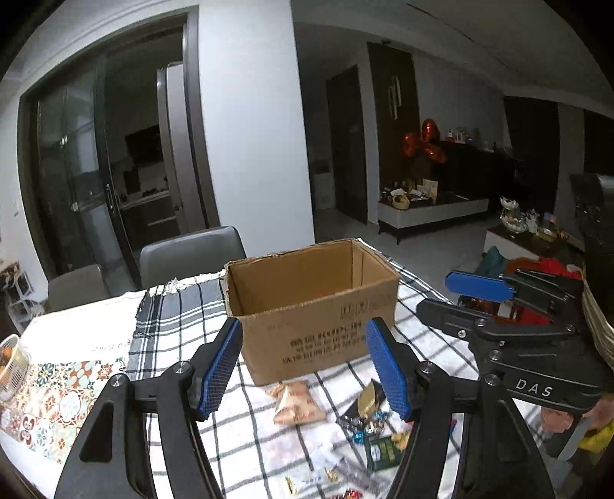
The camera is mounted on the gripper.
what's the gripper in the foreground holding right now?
nothing, it's empty
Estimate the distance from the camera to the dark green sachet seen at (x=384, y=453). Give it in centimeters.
20.5
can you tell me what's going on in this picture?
black grippers with blue pads are over a table with a checked cloth, an open cardboard box and some small wrapped items, with a living area behind.
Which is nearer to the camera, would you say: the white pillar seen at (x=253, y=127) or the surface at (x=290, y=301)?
surface at (x=290, y=301)
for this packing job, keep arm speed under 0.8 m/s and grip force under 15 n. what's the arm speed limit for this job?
the arm has to stay under 0.8 m/s.
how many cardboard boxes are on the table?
just one
